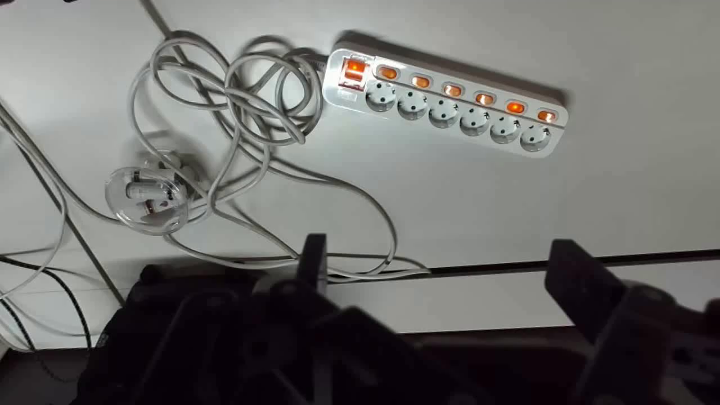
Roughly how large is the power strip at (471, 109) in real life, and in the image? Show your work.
Actual size ≈ 31.6 cm
Edge pixels: (326, 68), (562, 135)
Size in the image = sqrt((562 - 326)^2 + (135 - 68)^2) = 245 px
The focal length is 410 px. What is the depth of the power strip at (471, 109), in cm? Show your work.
Depth = focal length * actual size / size in the image = 410 * 31.6 / 245 = 52.9 cm
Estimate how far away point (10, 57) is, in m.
0.555
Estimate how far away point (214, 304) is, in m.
0.105
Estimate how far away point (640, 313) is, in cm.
10.2
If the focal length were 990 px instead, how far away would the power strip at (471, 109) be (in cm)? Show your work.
Depth = focal length * actual size / size in the image = 990 * 31.6 / 245 = 127.7 cm
